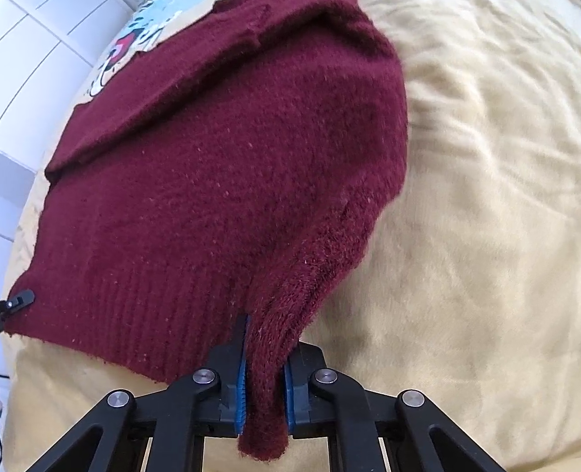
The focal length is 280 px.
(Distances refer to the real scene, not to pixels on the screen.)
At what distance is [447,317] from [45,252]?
420 mm

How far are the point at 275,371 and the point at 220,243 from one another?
83 mm

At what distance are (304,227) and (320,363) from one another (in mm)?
64

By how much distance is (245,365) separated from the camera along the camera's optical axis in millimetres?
84

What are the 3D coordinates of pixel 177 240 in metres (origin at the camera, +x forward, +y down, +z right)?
(0.168, 0.002, -0.071)

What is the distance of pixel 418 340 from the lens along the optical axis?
10.7cm

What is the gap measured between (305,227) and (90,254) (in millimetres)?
203

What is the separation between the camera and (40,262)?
10.34 inches

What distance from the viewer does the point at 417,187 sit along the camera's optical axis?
127mm

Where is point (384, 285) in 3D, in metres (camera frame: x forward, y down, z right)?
(0.120, 0.022, 0.042)

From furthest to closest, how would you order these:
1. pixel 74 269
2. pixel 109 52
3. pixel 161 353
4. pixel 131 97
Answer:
pixel 109 52
pixel 131 97
pixel 74 269
pixel 161 353

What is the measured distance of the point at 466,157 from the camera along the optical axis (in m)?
0.12

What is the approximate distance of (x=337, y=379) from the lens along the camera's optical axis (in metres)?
0.07

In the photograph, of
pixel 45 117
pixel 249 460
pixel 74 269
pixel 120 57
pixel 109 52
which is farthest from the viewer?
pixel 45 117

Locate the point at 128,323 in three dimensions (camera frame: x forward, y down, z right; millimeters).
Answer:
(161, 59, -109)

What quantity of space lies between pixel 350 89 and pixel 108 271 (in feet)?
0.71

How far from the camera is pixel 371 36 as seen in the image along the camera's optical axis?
15.4 cm

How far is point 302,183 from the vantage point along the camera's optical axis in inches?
5.56

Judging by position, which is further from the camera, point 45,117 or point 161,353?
point 45,117

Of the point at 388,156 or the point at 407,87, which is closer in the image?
the point at 388,156

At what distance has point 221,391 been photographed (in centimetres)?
7.2

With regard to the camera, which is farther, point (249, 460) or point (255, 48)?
point (255, 48)

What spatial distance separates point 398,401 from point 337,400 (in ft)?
0.06
